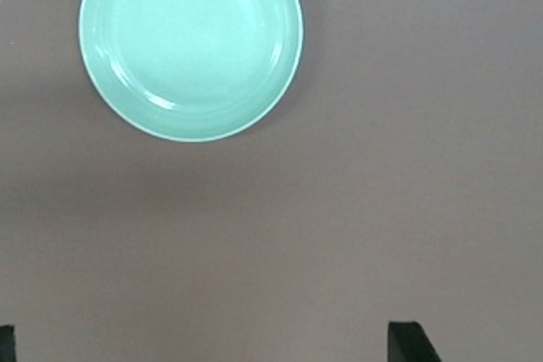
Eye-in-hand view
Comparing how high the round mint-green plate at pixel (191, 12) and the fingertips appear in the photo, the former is higher.
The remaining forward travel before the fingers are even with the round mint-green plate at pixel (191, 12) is 43 centimeters.
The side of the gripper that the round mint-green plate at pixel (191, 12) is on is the left.
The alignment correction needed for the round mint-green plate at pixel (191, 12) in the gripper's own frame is 3 centimeters to the left and 10 centimeters up.
